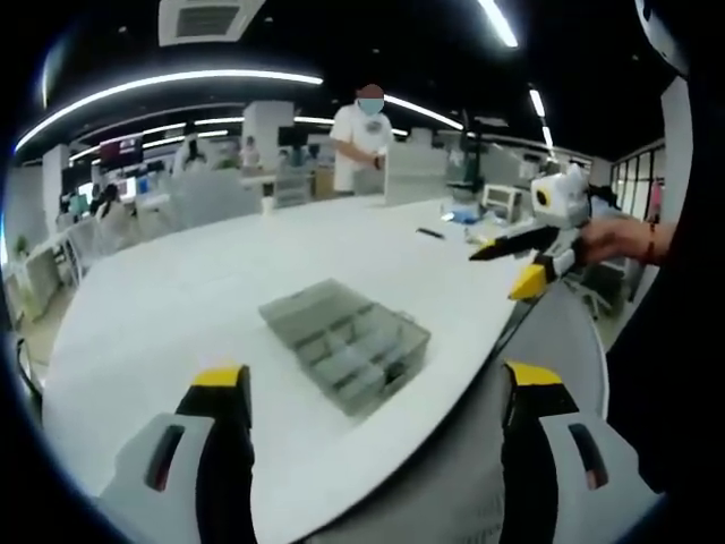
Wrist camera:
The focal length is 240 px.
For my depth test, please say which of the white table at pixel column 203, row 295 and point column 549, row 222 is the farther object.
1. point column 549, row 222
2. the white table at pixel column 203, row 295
2. the white table at pixel column 203, row 295

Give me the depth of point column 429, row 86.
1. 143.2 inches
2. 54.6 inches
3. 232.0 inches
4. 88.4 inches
1. 143.2 inches

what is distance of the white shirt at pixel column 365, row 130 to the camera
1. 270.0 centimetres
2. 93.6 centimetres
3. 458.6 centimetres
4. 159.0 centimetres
4. 159.0 centimetres

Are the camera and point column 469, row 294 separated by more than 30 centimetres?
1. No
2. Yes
2. Yes

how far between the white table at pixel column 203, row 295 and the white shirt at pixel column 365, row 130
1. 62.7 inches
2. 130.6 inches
1. 62.7 inches

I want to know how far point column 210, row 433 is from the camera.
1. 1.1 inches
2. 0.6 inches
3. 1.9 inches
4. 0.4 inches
3. 1.9 inches

